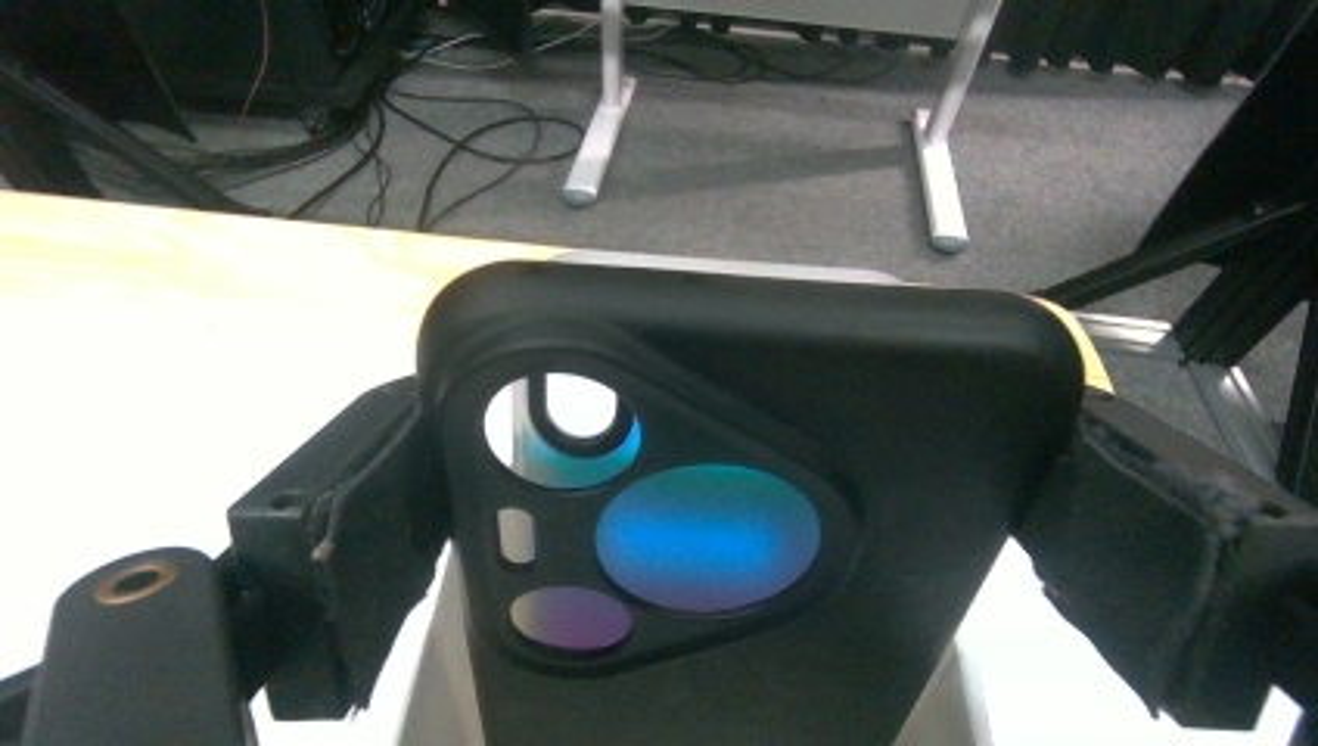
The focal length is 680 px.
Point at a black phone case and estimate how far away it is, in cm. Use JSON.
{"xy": [747, 529], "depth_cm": 8.4}
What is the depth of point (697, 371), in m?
0.075
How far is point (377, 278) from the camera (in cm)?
33.6
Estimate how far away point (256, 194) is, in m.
1.358
